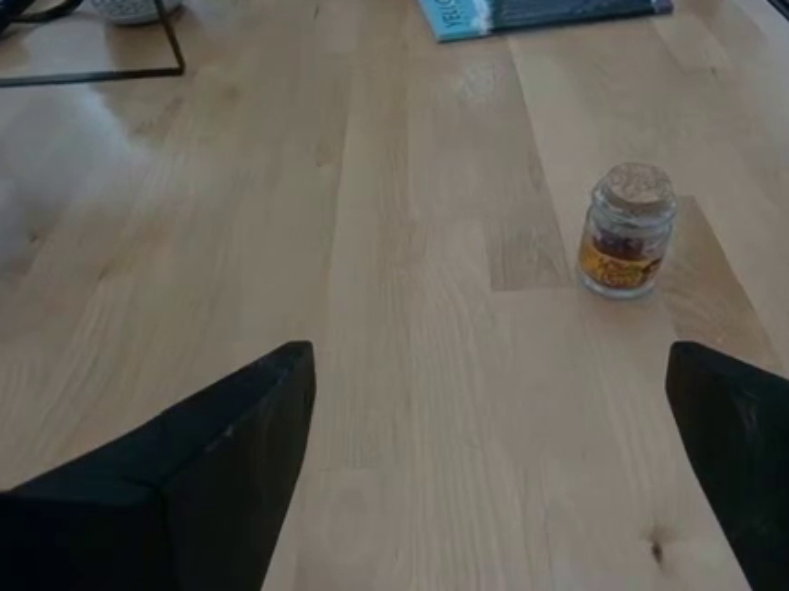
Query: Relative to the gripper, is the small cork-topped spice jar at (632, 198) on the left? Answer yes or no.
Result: no
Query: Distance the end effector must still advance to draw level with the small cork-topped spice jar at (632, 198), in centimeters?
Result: approx. 16.3 cm
